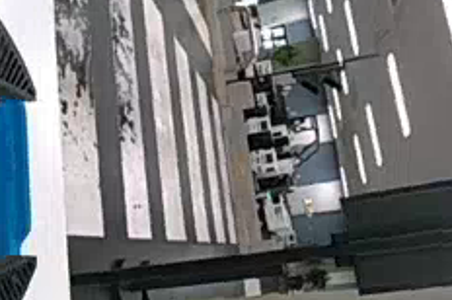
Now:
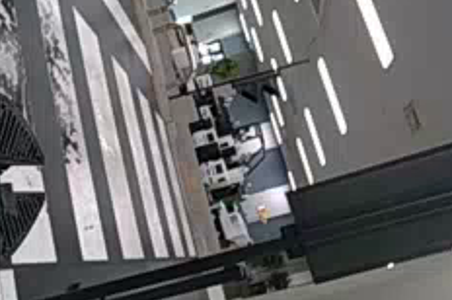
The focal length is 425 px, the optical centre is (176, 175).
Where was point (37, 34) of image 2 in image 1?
[105, 11]
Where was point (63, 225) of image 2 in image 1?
[112, 201]
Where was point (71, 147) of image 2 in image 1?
[127, 125]
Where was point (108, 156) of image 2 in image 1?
[161, 137]
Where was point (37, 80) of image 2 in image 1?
[100, 56]
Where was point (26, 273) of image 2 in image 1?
[76, 244]
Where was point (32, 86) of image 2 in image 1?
[95, 63]
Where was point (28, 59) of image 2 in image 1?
[94, 35]
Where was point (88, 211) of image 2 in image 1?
[138, 189]
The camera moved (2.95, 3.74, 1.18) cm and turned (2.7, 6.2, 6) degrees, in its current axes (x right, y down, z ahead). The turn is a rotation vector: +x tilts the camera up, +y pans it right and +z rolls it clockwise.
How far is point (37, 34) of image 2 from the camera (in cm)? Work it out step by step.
Match in image 1: (105, 11)
Lens distortion: small
Without the rotation = (105, 11) rotated by (-2.7, -6.2, -6) degrees = (42, 40)
Shift in y = 40 - 34 = 6 px, too small to triangulate
Depth ≈ 275.8 cm
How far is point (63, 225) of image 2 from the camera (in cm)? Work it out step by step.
Match in image 1: (112, 201)
Lens distortion: small
Without the rotation = (112, 201) rotated by (-2.7, -6.2, -6) degrees = (68, 231)
Shift in y = 231 - 225 = 6 px, too small to triangulate
Depth ≈ 238.0 cm
